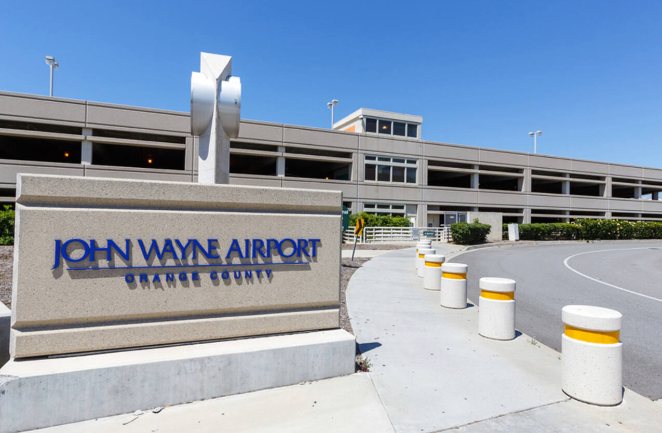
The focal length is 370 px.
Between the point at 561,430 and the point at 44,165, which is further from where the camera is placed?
the point at 44,165

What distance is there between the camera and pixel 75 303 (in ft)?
12.5

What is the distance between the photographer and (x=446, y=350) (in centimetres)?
532

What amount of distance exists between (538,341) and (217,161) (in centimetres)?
597

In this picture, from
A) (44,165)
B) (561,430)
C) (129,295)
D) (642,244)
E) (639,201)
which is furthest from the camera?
(639,201)

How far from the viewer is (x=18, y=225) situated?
3593mm

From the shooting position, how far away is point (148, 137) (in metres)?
29.6

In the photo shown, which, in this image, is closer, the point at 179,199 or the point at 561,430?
the point at 561,430

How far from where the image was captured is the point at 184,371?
12.6 feet

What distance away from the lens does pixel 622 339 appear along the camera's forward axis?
6348mm

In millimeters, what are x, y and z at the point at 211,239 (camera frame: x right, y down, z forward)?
(-1404, 264, 4352)

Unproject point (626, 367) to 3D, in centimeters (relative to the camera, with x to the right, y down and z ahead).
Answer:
(413, 212, 514)

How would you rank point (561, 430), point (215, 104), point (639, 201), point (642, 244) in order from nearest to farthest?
1. point (561, 430)
2. point (215, 104)
3. point (642, 244)
4. point (639, 201)

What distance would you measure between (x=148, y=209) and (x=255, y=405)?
7.83 feet

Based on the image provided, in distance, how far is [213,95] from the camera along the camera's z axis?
18.9ft

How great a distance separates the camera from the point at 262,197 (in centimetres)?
455

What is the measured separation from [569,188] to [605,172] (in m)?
6.28

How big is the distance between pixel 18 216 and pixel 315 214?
3098mm

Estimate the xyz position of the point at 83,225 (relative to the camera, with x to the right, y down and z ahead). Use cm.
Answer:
(-254, 9, 383)

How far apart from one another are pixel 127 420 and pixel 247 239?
2.14m

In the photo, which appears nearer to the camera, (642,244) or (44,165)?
(44,165)

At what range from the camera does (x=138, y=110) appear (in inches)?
1115

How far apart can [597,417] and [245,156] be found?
34.5 meters
